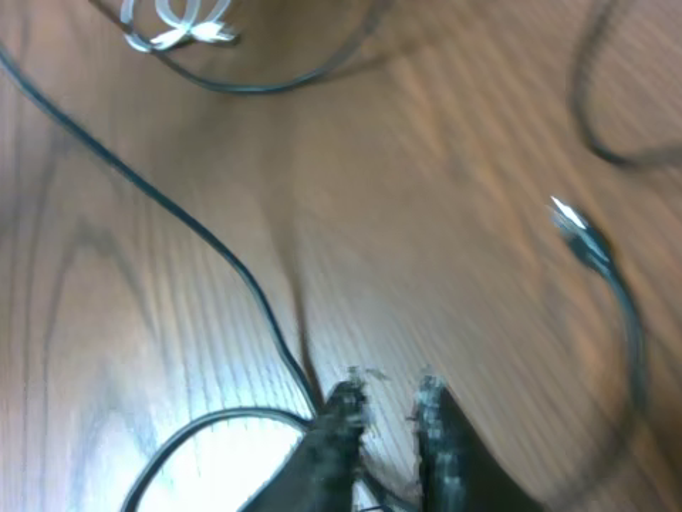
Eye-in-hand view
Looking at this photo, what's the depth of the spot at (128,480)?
The spot at (128,480) appears at a camera distance of 235 mm.
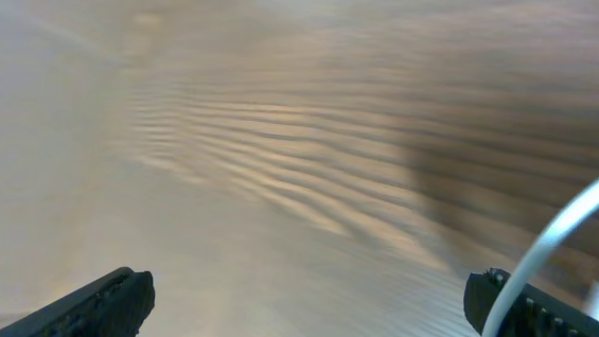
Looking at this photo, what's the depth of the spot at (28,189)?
The spot at (28,189) appears at a camera distance of 465 mm.
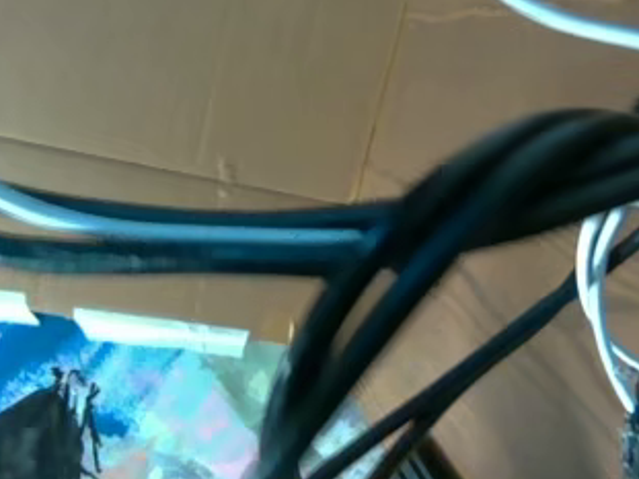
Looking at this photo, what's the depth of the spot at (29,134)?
The spot at (29,134) appears at a camera distance of 802 mm.
